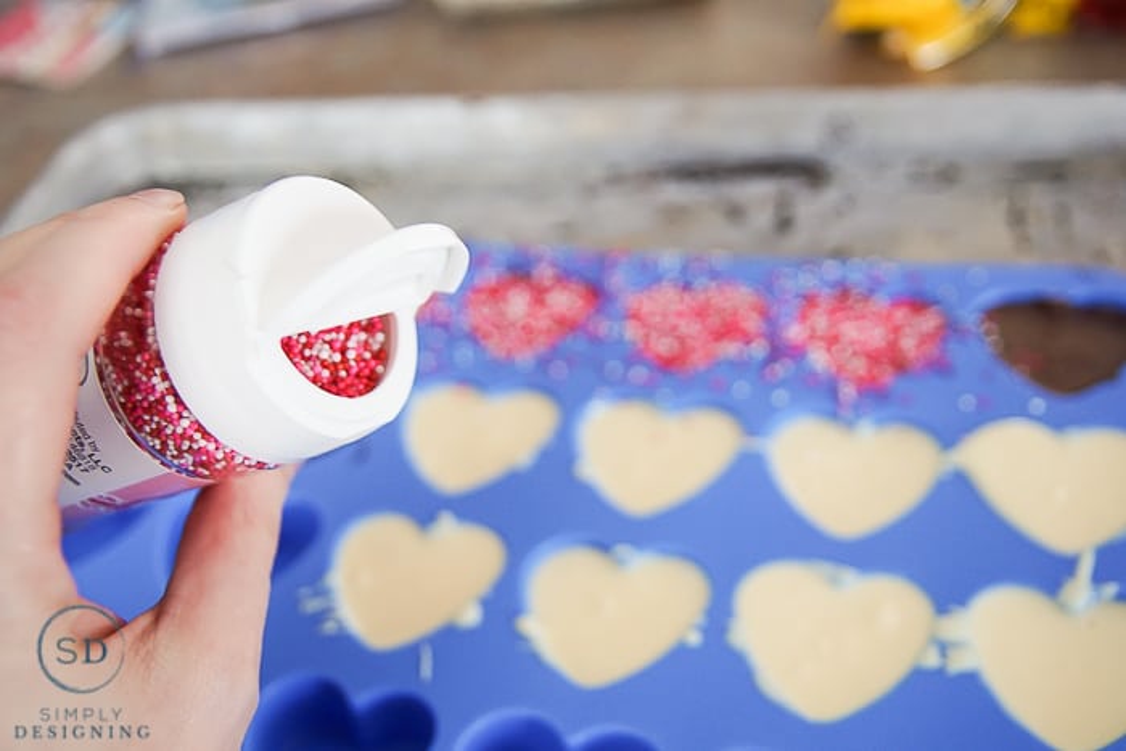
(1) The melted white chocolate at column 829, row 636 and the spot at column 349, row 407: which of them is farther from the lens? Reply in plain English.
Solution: Between the spot at column 349, row 407 and the melted white chocolate at column 829, row 636, the one that lies farther from the camera is the melted white chocolate at column 829, row 636.
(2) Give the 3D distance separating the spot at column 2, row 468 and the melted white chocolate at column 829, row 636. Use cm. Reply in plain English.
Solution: Going straight from the spot at column 2, row 468 to the melted white chocolate at column 829, row 636 covers 22.7 centimetres.
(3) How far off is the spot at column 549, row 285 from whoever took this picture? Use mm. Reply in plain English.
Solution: From where the picture was taken, the spot at column 549, row 285 is about 573 millimetres away.
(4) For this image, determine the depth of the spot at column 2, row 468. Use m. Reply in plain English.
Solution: Relative to the camera, the spot at column 2, row 468 sits at a depth of 0.356 metres.
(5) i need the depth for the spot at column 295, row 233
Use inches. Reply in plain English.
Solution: Relative to the camera, the spot at column 295, row 233 sits at a depth of 15.0 inches.
